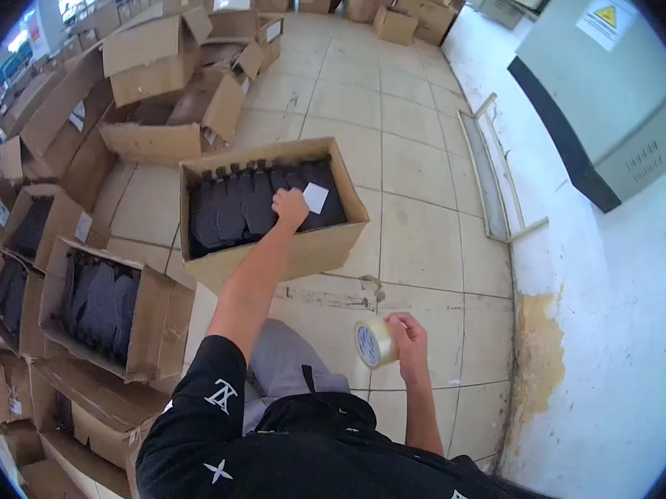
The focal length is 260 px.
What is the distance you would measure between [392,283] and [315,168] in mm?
498

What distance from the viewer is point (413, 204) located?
1.10m

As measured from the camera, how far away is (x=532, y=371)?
0.79 m

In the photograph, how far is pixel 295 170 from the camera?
2.309ft

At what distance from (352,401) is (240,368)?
33.9 centimetres

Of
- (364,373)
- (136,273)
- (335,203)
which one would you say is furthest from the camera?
(364,373)

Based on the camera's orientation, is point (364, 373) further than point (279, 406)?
Yes

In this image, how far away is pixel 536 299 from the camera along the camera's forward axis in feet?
2.85

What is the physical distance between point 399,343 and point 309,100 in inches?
50.81

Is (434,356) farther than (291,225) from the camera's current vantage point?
Yes

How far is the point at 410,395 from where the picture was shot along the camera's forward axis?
39.3cm

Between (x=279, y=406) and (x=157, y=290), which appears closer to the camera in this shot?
(x=279, y=406)

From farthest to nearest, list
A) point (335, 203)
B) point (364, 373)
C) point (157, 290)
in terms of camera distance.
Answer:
point (364, 373), point (335, 203), point (157, 290)

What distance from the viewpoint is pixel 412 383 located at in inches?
15.57

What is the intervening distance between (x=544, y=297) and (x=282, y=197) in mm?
1119

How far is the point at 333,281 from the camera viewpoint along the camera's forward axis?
2.968 ft

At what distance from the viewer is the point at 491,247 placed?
1.10 metres

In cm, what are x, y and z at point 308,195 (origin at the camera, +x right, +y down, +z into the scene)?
(-6.6, -14.9, 69.2)

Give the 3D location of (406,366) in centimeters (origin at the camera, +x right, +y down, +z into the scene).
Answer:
(13.1, 20.6, 40.5)

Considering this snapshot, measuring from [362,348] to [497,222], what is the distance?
1.07m

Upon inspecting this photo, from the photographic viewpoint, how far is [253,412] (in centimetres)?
47.3

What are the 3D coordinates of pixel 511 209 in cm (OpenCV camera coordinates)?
(95.5, -22.1, 111.7)

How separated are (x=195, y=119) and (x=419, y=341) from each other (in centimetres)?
100.2
